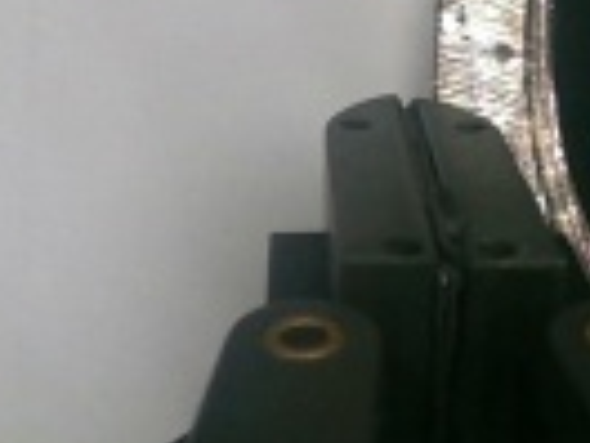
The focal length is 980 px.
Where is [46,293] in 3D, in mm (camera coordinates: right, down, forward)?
(-29, 8, 115)

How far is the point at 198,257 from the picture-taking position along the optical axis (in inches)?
4.55

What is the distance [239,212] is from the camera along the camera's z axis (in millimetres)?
118

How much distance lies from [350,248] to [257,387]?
1.5cm

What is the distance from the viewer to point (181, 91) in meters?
0.123

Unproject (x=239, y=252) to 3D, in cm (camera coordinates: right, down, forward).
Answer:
(-0.6, 0.3, 11.6)

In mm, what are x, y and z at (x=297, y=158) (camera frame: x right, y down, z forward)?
(0, -8, 121)

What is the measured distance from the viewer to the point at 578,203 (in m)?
0.108

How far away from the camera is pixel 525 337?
0.251ft

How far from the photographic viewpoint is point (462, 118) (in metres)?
0.098

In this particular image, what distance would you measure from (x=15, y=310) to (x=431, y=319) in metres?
0.057

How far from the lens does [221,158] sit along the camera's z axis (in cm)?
12.0

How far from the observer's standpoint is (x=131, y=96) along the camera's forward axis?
0.404 feet

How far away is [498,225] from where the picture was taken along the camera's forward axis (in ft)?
0.260
